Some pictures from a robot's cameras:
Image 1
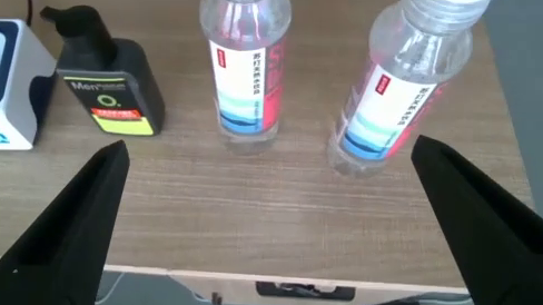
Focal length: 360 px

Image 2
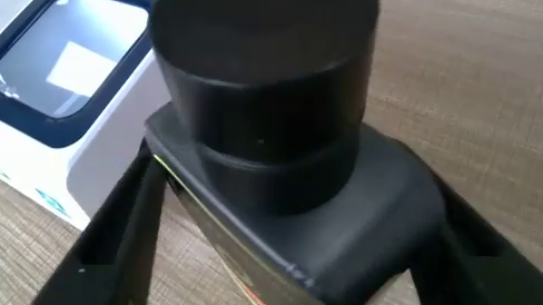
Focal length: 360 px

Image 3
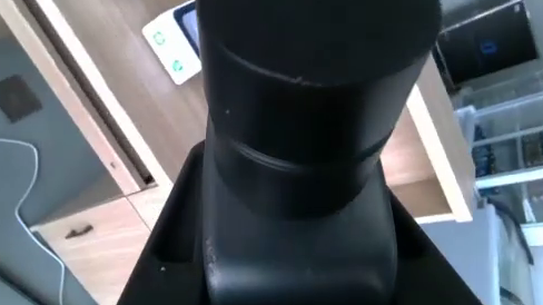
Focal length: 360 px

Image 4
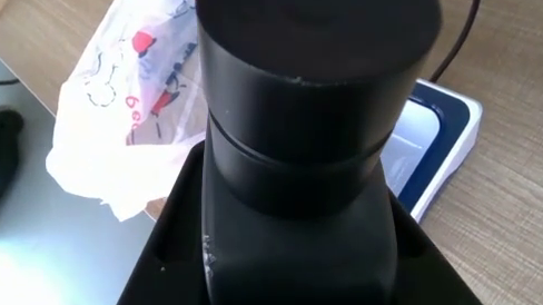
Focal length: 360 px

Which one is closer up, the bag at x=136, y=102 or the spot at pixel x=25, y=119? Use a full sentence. Checking the bag at x=136, y=102 against the spot at pixel x=25, y=119, the one with less depth is the bag at x=136, y=102.
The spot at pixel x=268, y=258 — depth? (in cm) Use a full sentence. The distance from the camera to the spot at pixel x=268, y=258 is 6.9 centimeters.
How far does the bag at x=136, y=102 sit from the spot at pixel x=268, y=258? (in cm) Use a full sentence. The distance from the spot at pixel x=268, y=258 to the bag at x=136, y=102 is 35.2 centimeters.
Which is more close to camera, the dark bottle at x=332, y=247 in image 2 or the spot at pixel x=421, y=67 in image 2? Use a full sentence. Of the dark bottle at x=332, y=247 in image 2 and the spot at pixel x=421, y=67 in image 2, the camera is closer to the dark bottle at x=332, y=247 in image 2.
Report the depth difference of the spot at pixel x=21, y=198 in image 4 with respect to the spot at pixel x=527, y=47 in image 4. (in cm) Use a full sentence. The additional distance from the camera to the spot at pixel x=21, y=198 in image 4, beyond the spot at pixel x=527, y=47 in image 4, is 113.6 centimeters.
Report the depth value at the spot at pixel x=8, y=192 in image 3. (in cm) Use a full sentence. The depth of the spot at pixel x=8, y=192 in image 3 is 93.5 centimeters.
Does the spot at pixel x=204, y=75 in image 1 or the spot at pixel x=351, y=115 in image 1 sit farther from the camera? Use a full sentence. Of the spot at pixel x=204, y=75 in image 1 and the spot at pixel x=351, y=115 in image 1, the one farther from the camera is the spot at pixel x=204, y=75 in image 1.
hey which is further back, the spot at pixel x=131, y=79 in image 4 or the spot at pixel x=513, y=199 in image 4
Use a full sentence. Of the spot at pixel x=131, y=79 in image 4 and the spot at pixel x=513, y=199 in image 4, the more remote from the camera is the spot at pixel x=131, y=79 in image 4.
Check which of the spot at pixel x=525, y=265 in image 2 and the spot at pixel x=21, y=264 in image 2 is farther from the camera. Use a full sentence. Of the spot at pixel x=525, y=265 in image 2 and the spot at pixel x=21, y=264 in image 2, the one sitting further away is the spot at pixel x=21, y=264 in image 2.
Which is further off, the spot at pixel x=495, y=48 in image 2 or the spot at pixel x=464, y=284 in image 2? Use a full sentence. For the spot at pixel x=495, y=48 in image 2 versus the spot at pixel x=464, y=284 in image 2, the deeper object is the spot at pixel x=495, y=48 in image 2.
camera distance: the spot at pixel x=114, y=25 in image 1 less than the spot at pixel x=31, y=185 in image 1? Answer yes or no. No.
